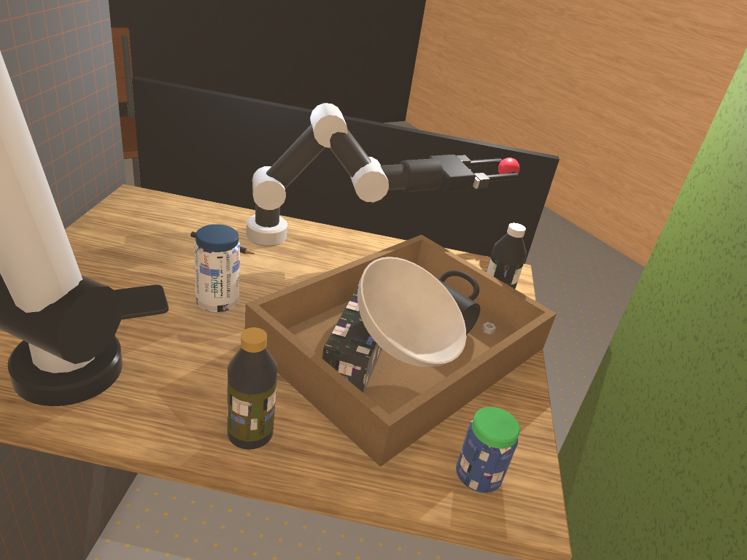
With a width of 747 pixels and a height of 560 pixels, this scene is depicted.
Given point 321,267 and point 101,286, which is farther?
point 321,267

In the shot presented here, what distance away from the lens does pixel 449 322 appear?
91.6cm

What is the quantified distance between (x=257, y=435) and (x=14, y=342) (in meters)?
0.40

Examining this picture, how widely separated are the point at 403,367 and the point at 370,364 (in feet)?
0.30

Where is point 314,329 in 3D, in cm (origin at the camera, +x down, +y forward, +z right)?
(8.0, 96.7, -9.6)

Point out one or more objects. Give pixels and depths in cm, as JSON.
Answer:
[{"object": "jar", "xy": [488, 449], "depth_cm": 70.3}, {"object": "bowl", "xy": [410, 313], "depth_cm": 92.6}]

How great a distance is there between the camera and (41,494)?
1220mm

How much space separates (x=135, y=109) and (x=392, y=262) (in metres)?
0.78

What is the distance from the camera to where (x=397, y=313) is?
90.9 centimetres

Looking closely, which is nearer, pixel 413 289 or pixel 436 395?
pixel 436 395

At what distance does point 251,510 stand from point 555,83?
2.89 m

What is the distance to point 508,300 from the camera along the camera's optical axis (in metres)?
1.02

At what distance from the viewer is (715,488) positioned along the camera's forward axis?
32.46 inches

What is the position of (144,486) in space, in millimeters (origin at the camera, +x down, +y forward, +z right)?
(586, 1682, -648)

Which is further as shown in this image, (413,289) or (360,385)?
(413,289)

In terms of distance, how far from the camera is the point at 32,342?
728 mm

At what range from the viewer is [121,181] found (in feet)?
4.22

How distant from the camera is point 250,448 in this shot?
0.75 metres
